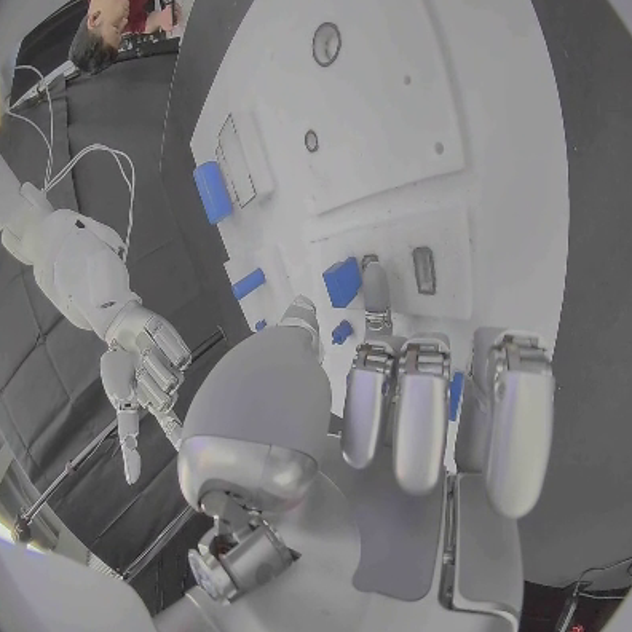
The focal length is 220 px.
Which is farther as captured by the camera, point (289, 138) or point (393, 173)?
point (289, 138)

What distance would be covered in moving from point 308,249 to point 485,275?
0.133m

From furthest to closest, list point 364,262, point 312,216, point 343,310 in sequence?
point 343,310 > point 312,216 > point 364,262

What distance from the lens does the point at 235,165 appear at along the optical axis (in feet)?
0.576

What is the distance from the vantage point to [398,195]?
0.108 metres

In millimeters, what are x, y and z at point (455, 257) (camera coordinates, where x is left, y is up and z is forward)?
(-70, 24, 94)

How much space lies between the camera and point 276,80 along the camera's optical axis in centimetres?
11.9

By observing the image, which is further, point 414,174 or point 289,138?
point 289,138

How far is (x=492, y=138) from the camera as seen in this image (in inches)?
2.43

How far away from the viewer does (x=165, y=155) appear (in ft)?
1.392

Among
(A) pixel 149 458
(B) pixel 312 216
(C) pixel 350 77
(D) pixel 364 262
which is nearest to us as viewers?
(C) pixel 350 77

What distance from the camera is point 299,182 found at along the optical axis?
0.495 ft

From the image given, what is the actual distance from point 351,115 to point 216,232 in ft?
1.040

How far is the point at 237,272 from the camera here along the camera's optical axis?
0.297 m

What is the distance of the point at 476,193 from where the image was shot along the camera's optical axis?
0.255ft

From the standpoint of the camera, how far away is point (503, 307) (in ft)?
0.286

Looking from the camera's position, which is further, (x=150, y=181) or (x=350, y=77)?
(x=150, y=181)

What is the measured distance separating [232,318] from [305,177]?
1.386ft

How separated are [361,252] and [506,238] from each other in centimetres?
8.6

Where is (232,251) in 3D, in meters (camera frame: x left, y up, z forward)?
(0.126, 0.077, 0.308)

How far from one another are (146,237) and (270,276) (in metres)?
0.856

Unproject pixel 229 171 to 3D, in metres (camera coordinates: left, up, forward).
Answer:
(0.088, 0.114, 0.190)

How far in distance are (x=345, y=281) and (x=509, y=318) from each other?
0.319 ft
